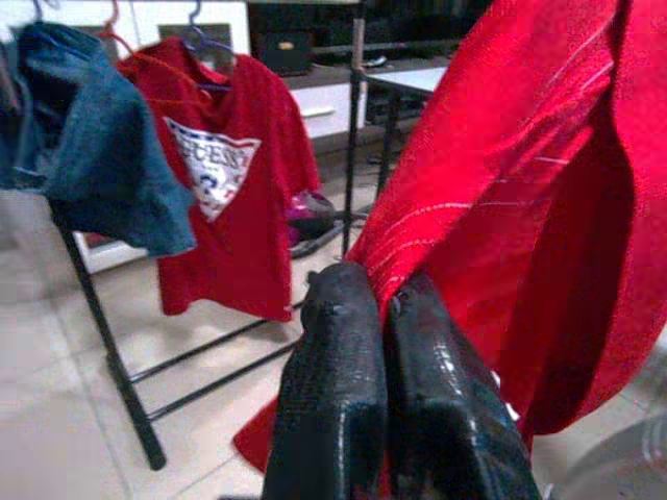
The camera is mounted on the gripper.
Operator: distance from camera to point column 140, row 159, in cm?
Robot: 67.8
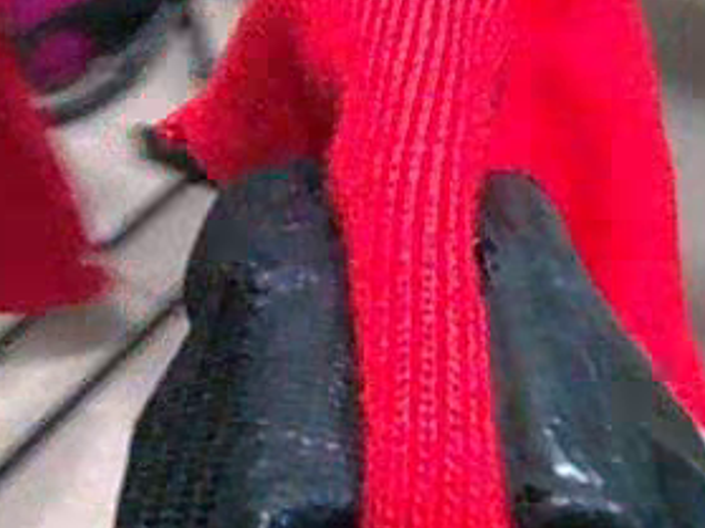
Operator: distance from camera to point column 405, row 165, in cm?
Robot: 6.9
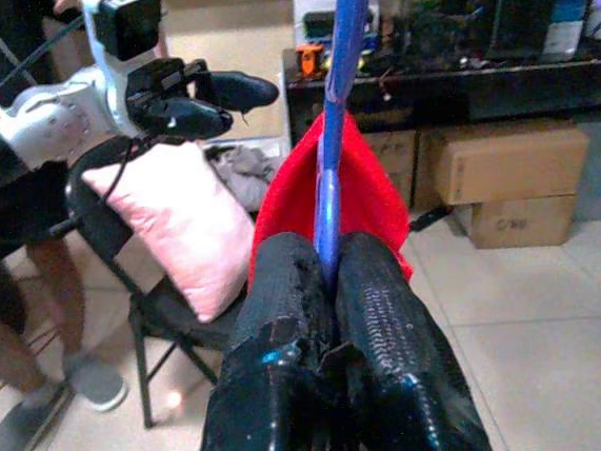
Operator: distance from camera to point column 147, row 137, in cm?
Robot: 33.8
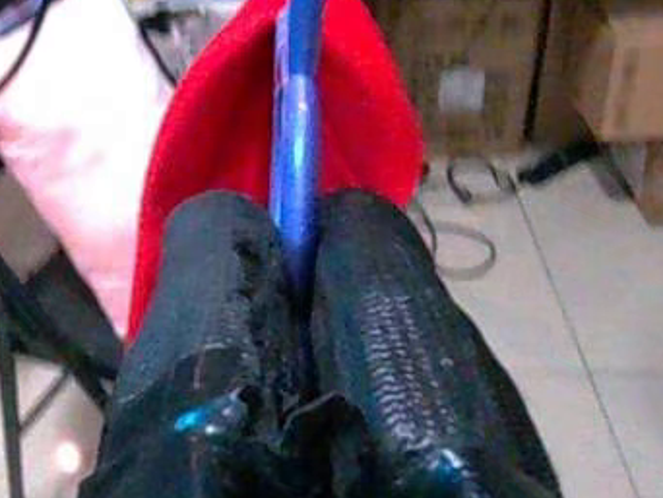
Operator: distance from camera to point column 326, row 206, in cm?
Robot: 9.2
